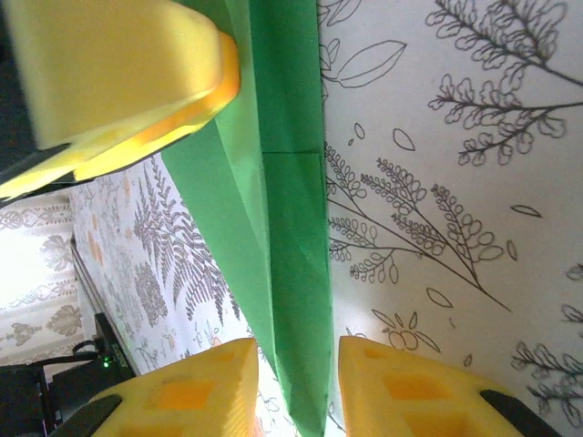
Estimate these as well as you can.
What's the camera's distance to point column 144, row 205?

Around 9.6 in.

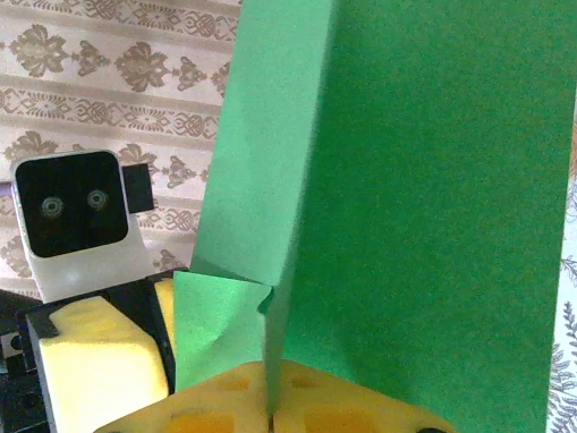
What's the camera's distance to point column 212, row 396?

Around 2.9 in.

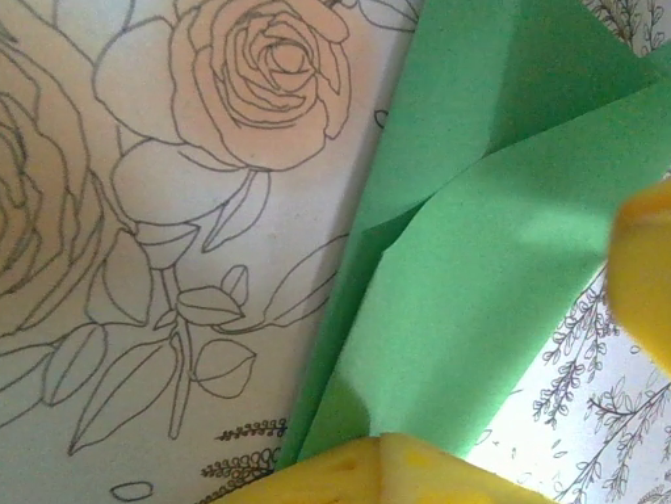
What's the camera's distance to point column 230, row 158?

Around 2.8 in.

